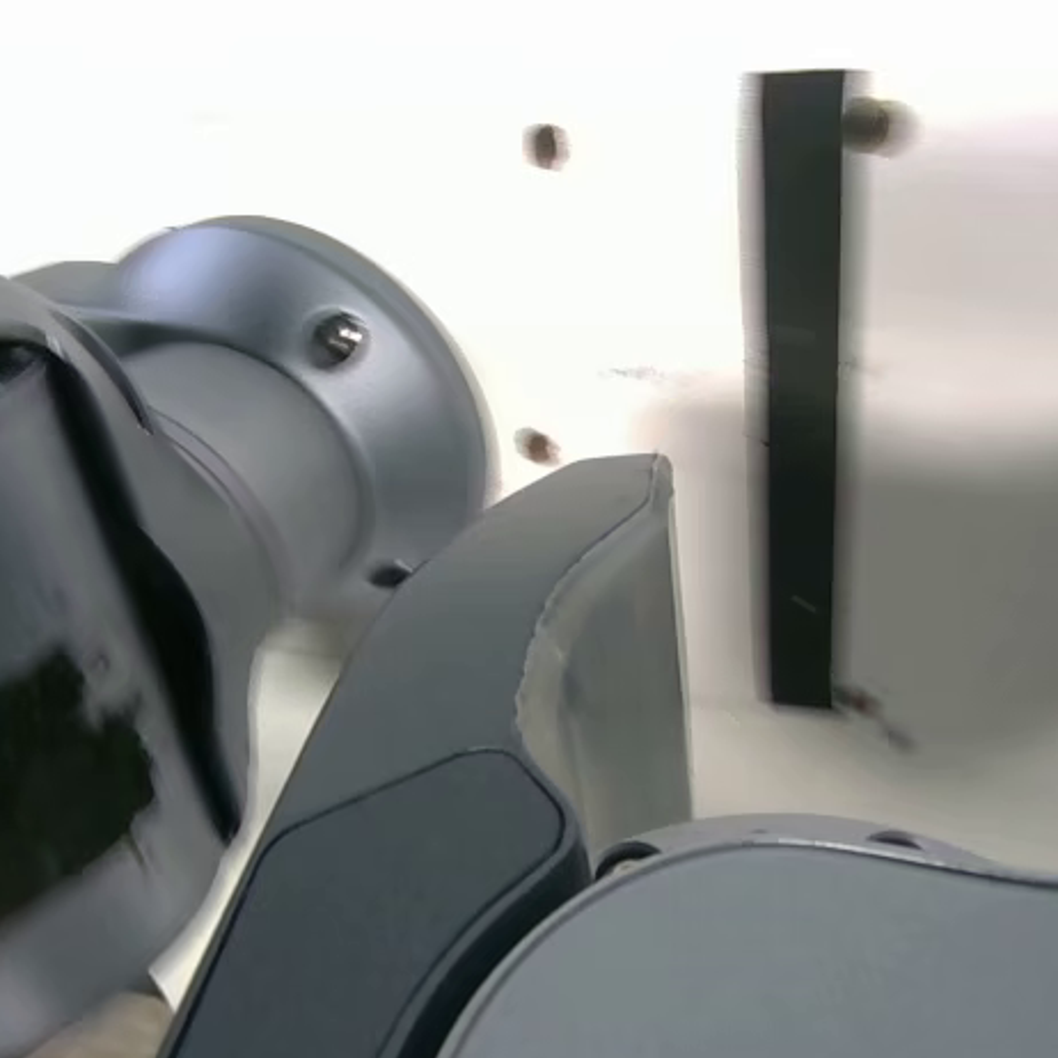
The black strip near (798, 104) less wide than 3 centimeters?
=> Yes
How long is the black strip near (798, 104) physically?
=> Looks like 14.7 centimeters.
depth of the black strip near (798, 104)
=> The depth is 16.3 centimeters.
